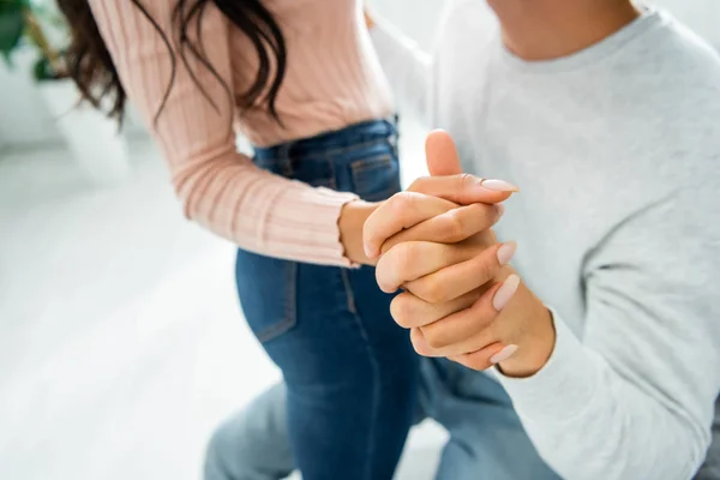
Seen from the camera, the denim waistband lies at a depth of 1.09 m.
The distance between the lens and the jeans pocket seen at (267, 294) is 1.10 m.
